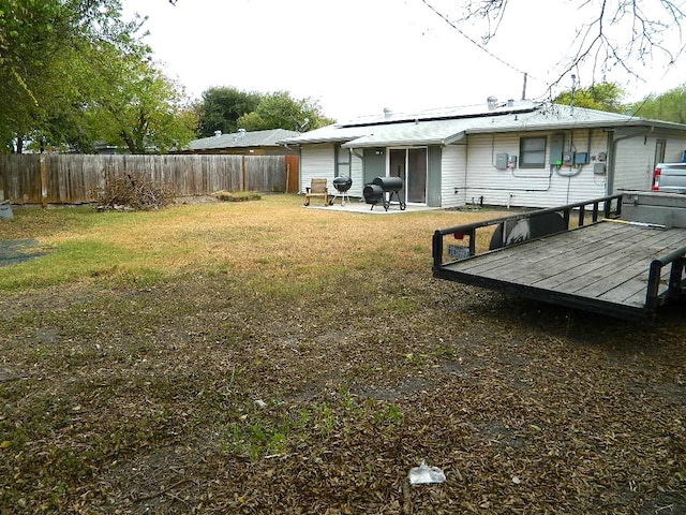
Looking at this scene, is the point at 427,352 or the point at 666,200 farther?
the point at 666,200

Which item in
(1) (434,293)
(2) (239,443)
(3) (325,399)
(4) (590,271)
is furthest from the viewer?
(1) (434,293)

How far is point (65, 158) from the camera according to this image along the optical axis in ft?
51.6

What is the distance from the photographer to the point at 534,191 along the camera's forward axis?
1505 centimetres

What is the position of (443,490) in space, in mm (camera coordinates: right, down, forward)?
(434, 1010, 2232)

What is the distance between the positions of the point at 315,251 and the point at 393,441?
5646 mm

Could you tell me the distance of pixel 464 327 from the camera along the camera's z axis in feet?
14.6

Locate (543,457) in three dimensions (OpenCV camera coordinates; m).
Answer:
(0.96, 0.96, 2.47)

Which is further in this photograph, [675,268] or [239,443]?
[675,268]

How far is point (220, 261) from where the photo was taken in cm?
734

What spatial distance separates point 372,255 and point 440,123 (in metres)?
11.9

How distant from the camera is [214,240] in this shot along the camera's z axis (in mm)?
9336

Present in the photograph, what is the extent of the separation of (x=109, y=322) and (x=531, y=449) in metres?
3.64

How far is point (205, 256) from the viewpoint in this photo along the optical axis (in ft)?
25.2

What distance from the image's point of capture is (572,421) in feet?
9.26

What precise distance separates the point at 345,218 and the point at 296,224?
181 cm

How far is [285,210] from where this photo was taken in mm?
15219

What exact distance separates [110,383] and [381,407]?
175 cm

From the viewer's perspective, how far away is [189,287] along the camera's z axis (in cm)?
585

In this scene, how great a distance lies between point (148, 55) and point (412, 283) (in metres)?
10.9

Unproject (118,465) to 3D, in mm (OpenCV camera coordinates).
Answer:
(-1064, 982, 2439)

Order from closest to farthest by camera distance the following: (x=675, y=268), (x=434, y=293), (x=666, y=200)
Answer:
(x=675, y=268) < (x=434, y=293) < (x=666, y=200)

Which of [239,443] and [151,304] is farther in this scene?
[151,304]
